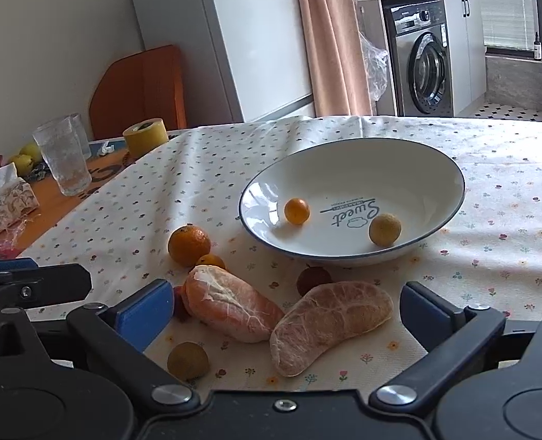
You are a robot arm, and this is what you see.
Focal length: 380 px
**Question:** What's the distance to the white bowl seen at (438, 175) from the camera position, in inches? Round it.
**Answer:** 13 inches

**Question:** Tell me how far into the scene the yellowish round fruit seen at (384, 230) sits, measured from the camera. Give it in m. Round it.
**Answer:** 0.30 metres

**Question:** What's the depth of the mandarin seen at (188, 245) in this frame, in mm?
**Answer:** 338 millimetres

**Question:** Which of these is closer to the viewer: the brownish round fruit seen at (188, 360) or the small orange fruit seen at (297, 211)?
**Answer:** The brownish round fruit

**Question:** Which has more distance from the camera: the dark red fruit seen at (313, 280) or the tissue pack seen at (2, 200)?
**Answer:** The tissue pack

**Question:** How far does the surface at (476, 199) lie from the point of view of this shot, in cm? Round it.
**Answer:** 34 centimetres

